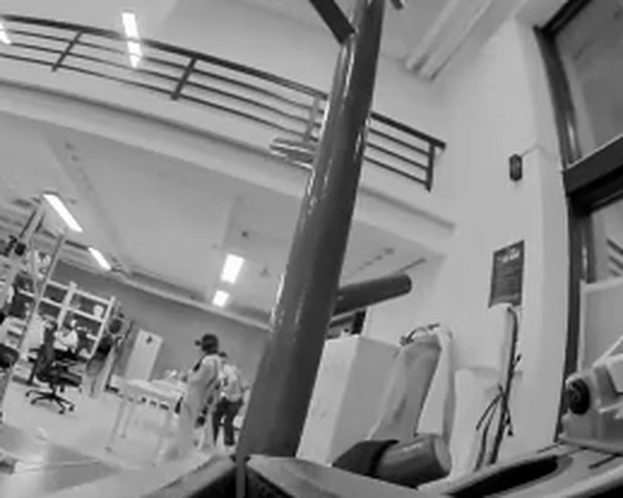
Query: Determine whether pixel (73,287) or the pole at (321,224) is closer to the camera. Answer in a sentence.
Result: That would be the pole at (321,224).
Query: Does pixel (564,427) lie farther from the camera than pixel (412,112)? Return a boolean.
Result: False
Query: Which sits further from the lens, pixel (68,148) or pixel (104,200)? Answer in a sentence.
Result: I'd go with pixel (104,200).
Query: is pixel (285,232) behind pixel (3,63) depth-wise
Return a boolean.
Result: True
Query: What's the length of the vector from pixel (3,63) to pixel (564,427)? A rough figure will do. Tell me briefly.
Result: Straight line: 5.2 m.
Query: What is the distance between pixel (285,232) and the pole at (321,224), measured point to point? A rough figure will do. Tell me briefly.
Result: Approximately 4.1 m.
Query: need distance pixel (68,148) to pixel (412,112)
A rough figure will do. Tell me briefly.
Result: 3.8 m or so.
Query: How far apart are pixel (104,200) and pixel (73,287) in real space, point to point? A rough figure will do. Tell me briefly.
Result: Approximately 1.5 m.
